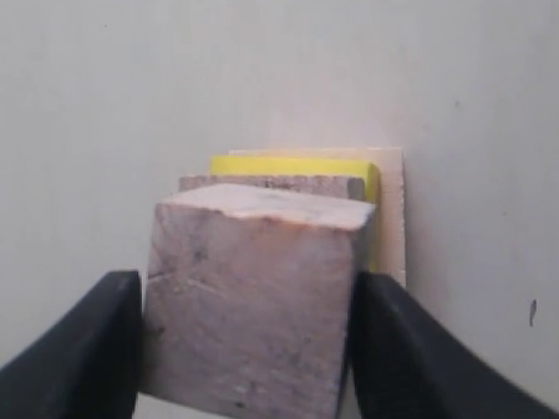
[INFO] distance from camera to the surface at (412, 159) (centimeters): 34
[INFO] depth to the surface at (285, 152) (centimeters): 35
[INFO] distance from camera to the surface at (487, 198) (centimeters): 34
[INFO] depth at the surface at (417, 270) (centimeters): 34
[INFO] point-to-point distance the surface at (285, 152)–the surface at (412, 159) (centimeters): 7
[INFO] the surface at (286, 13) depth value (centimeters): 35
